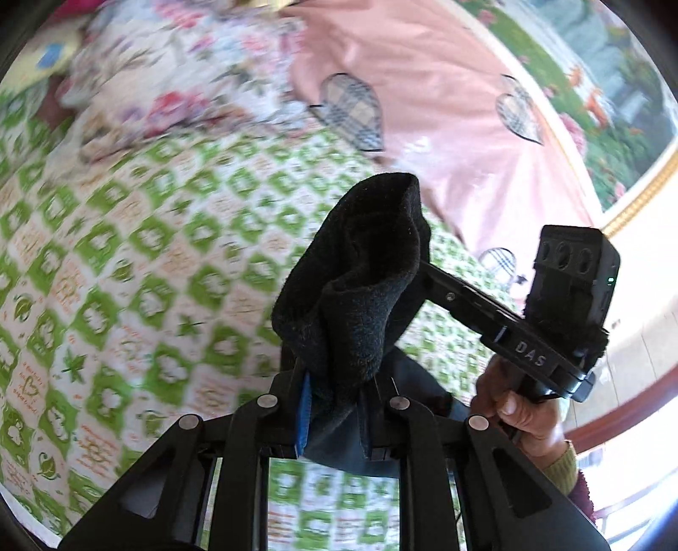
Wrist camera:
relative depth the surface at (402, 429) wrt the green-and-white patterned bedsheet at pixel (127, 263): -10.9 centimetres
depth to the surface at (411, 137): 44.1 centimetres
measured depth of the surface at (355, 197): 12.1 centimetres
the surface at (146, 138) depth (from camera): 21.9 centimetres
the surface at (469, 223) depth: 54.9 centimetres
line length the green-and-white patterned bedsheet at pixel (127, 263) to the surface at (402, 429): 24.1 centimetres
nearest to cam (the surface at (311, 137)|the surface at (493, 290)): the surface at (311, 137)
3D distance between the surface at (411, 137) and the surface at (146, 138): 45.7 centimetres
